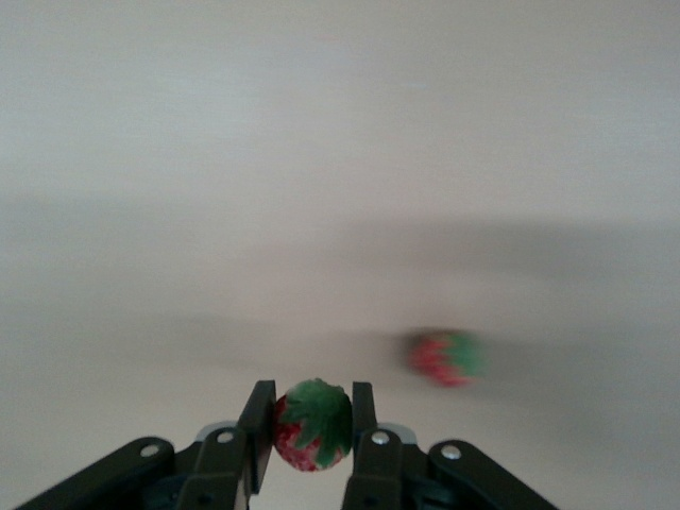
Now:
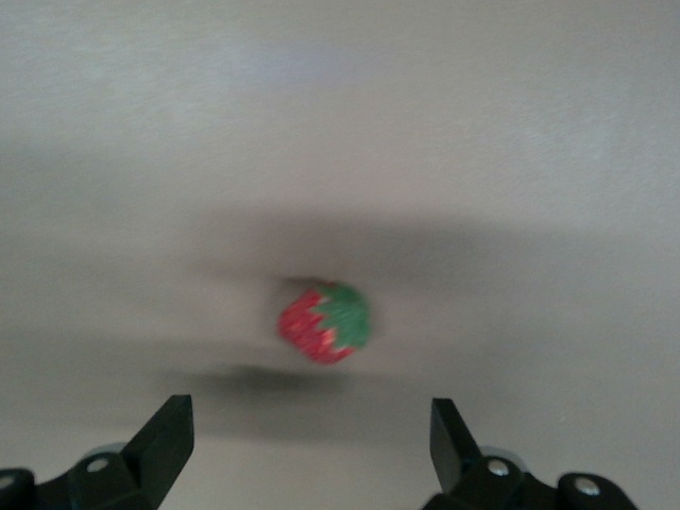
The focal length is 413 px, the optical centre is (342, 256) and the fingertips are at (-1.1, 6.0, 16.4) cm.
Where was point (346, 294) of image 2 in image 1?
[462, 340]
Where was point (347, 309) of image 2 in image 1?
[465, 350]
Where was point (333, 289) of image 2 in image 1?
[450, 336]
